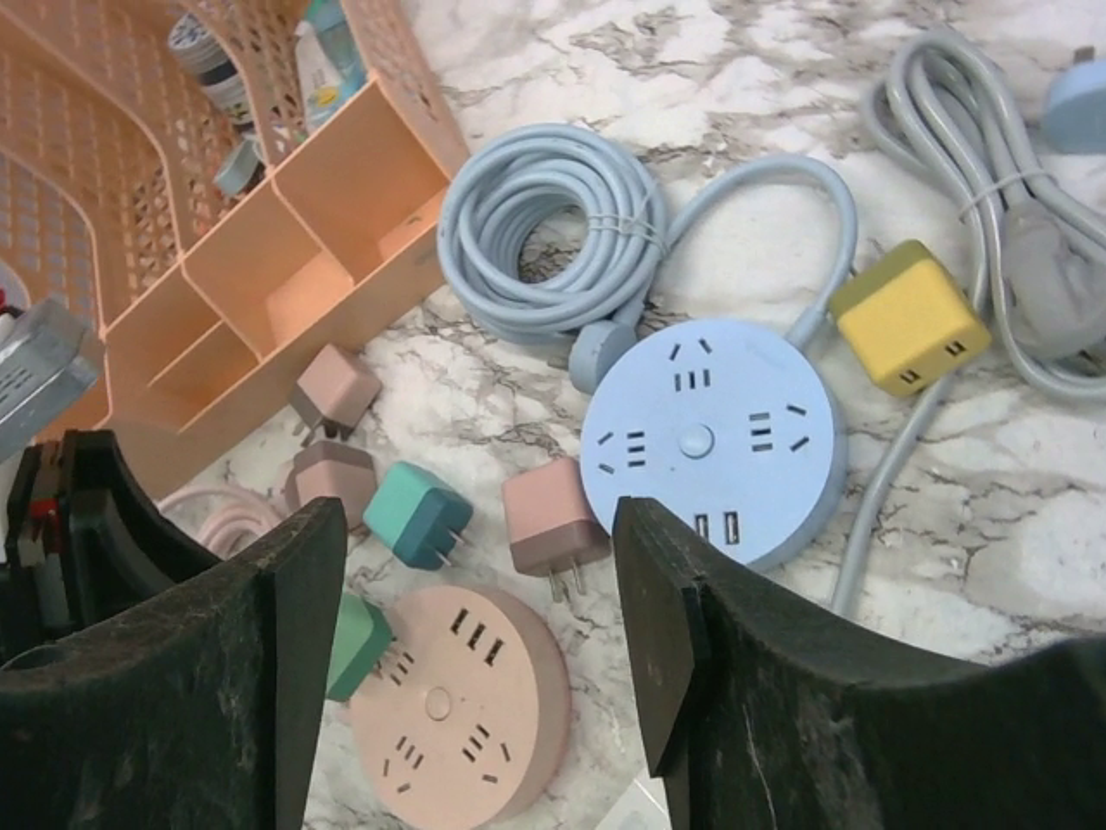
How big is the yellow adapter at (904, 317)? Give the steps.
Physical size: about 4.8 cm
Endpoints: (871, 267), (942, 373)
Apparent size = sqrt((942 - 871)^2 + (373 - 267)^2) = 128 px
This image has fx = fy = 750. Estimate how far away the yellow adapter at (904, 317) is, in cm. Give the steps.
Depth = focal length * physical size / apparent size = 750 * 4.8 / 128 = 28.1 cm
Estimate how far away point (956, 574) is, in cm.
27.3
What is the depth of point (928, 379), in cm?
28.2
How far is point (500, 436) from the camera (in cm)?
39.8
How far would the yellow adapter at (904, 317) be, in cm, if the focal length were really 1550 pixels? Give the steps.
Depth = focal length * physical size / apparent size = 1550 * 4.8 / 128 = 58.1 cm
